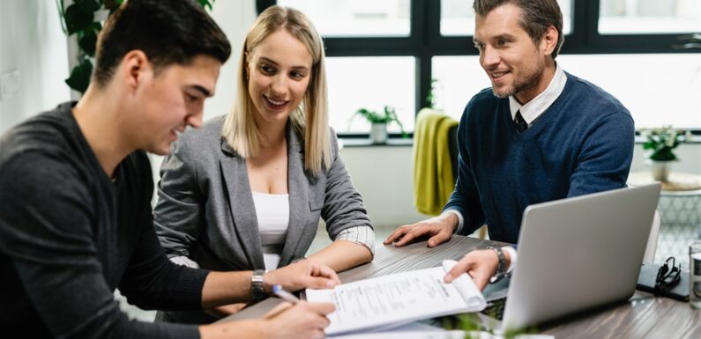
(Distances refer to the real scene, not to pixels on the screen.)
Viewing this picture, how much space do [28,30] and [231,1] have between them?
1537 mm

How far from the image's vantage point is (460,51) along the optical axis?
4.68 meters

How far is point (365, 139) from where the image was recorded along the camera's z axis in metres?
4.83

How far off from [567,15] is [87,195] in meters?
4.05

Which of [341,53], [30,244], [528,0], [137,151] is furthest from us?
[341,53]

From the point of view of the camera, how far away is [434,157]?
3688mm

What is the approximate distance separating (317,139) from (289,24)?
10.8 inches

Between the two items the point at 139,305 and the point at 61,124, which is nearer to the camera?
the point at 61,124

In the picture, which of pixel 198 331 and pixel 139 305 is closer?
pixel 198 331

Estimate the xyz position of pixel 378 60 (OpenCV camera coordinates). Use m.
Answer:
(0.17, -0.65, 4.77)

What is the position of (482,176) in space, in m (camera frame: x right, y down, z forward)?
(0.34, 0.02, 2.06)

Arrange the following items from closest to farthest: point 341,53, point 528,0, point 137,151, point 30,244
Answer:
point 30,244, point 137,151, point 528,0, point 341,53

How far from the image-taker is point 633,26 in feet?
15.7

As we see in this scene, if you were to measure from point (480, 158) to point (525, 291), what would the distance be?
79cm

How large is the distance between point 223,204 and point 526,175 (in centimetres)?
74

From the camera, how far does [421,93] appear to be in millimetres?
4723

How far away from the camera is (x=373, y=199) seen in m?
4.71

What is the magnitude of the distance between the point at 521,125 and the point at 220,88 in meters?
2.72

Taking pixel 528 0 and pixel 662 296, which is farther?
pixel 528 0

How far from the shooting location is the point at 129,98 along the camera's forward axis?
1.19 metres

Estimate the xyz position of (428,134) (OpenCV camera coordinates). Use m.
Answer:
(0.36, -0.16, 3.69)

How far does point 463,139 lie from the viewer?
2152 millimetres

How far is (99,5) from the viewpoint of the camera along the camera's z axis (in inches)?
125
